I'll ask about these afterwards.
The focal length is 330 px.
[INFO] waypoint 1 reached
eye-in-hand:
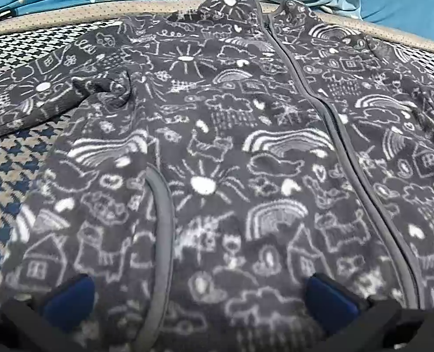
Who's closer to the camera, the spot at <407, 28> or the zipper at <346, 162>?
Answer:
the zipper at <346, 162>
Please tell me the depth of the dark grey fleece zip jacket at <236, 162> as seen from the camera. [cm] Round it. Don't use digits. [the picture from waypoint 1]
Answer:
twenty-one centimetres
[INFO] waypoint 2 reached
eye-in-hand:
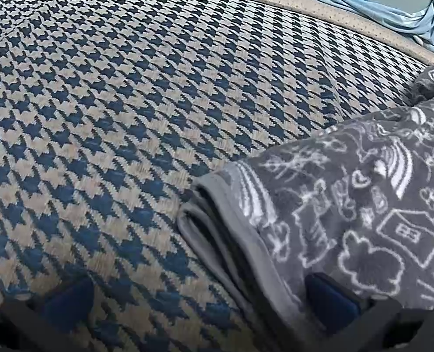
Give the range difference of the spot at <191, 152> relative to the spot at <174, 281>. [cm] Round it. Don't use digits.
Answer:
six centimetres
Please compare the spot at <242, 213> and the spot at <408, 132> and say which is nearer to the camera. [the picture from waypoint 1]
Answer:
the spot at <242, 213>
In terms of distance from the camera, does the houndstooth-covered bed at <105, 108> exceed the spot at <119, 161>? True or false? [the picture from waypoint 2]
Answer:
true
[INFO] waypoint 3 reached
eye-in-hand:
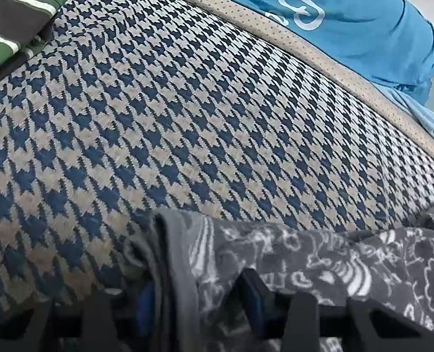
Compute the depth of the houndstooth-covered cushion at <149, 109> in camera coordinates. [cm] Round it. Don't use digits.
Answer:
twenty-six centimetres
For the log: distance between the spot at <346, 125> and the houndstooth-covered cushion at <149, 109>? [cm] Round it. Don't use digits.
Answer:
twenty-four centimetres
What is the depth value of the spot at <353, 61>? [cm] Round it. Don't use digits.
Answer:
forty-five centimetres
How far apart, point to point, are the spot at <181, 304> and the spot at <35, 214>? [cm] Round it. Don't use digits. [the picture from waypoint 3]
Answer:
ten centimetres
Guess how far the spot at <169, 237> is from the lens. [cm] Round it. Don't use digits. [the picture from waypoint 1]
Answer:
sixteen centimetres
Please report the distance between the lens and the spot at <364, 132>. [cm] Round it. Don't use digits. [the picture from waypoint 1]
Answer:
twenty-five centimetres
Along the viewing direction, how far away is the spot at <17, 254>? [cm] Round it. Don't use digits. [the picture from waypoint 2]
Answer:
fifteen centimetres
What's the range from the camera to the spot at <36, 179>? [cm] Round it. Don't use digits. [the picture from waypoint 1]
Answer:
eighteen centimetres
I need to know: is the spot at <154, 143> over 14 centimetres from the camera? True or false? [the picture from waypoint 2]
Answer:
true
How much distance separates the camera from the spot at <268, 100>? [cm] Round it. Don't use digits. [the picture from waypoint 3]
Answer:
thirty-three centimetres
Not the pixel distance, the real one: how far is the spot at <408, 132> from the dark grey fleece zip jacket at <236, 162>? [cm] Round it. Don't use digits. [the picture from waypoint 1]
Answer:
eighteen centimetres
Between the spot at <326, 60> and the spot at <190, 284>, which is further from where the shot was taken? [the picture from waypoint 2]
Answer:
the spot at <326, 60>
